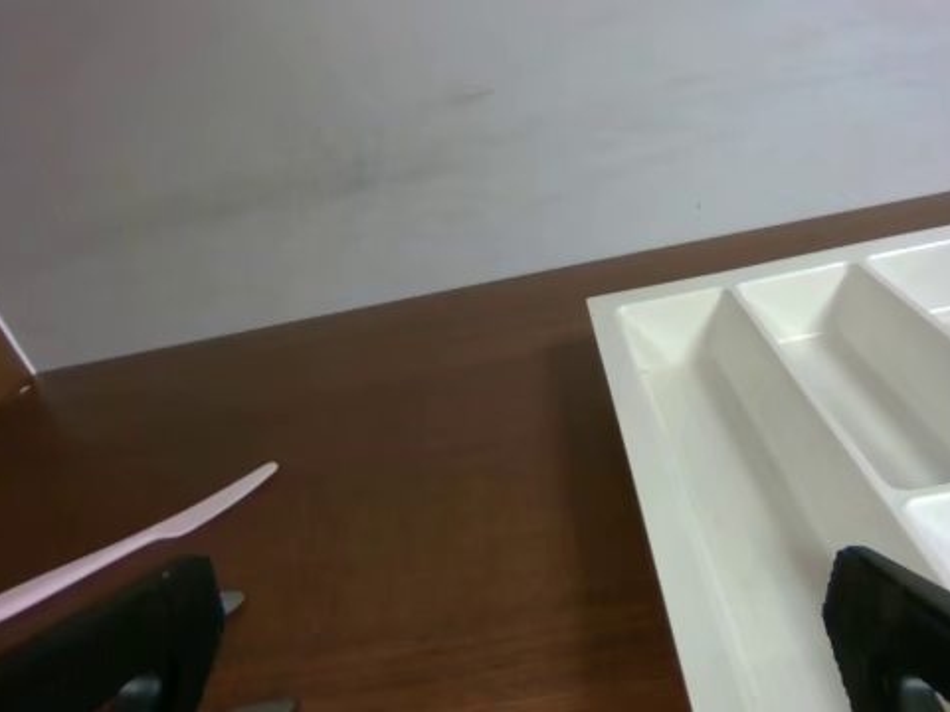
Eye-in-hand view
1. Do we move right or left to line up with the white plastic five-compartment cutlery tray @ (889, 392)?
right
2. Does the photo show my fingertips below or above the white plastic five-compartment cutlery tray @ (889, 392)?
The fingertips appear below the white plastic five-compartment cutlery tray @ (889, 392) in the photo.
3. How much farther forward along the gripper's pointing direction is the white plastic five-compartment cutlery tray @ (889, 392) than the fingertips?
That'd be 9.8 in.
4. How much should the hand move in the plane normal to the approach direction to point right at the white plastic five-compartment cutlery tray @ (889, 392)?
Move the gripper 8.1 in to the right and 4.2 in down.
